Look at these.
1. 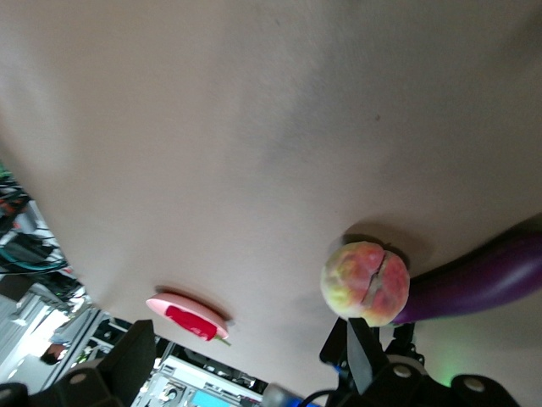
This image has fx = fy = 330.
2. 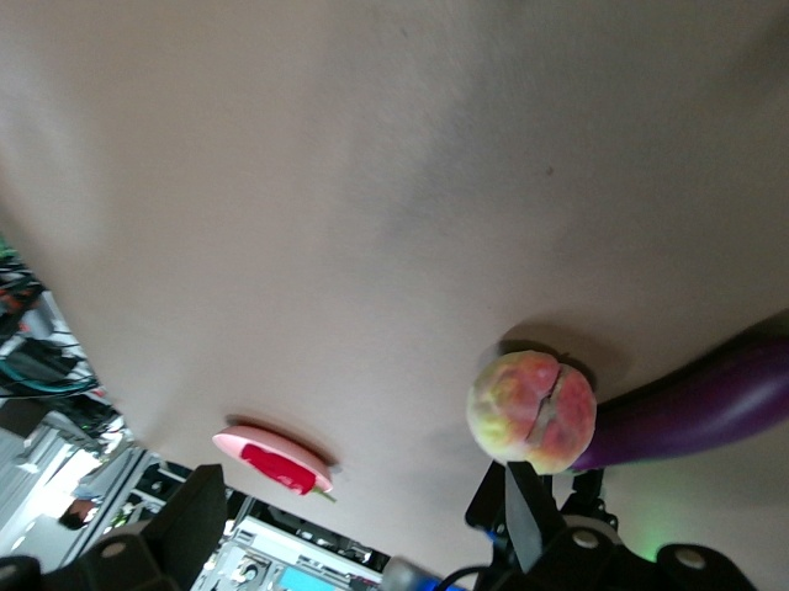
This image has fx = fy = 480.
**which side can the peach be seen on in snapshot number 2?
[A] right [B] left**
[A] right

